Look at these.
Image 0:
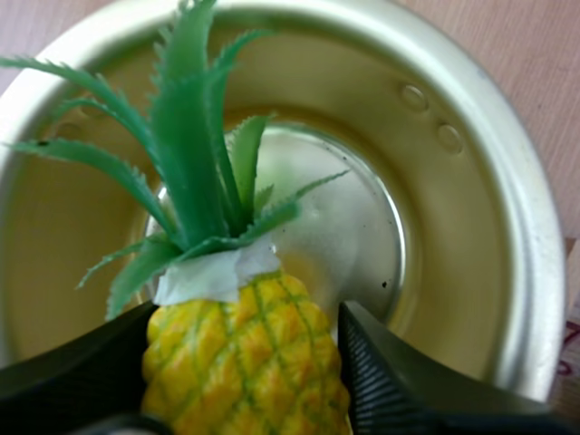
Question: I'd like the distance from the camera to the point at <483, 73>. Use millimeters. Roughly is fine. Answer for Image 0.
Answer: Around 85 millimeters.

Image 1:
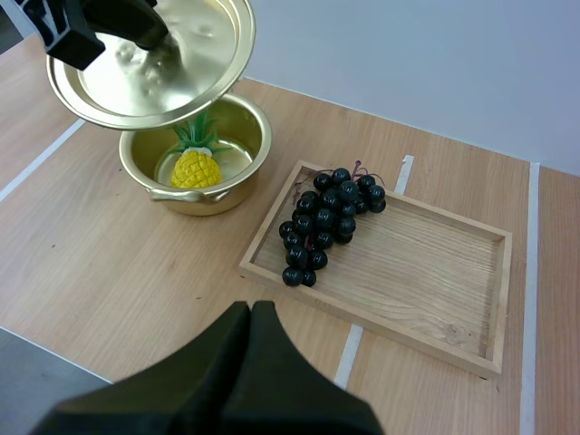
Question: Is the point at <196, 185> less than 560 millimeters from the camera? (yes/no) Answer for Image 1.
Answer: Yes.

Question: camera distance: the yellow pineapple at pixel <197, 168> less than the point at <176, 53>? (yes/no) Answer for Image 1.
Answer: No.

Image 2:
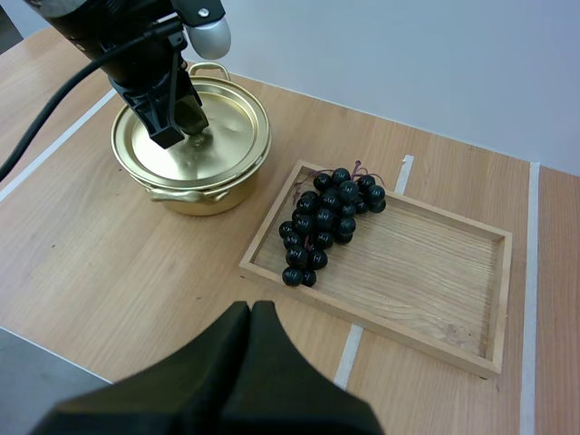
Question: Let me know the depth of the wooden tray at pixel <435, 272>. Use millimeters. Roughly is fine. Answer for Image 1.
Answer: Looks like 379 millimeters.

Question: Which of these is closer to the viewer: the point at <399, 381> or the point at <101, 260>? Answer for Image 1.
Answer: It looks like the point at <399, 381> is nearer.

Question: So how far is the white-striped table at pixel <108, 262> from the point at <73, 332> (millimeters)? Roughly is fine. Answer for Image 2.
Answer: Somewhere around 77 millimeters.

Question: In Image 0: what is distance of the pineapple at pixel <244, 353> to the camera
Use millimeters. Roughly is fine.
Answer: About 80 millimeters.

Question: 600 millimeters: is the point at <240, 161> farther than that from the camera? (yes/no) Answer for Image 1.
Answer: No.

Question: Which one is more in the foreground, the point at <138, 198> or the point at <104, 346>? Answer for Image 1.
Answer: The point at <104, 346> is closest.

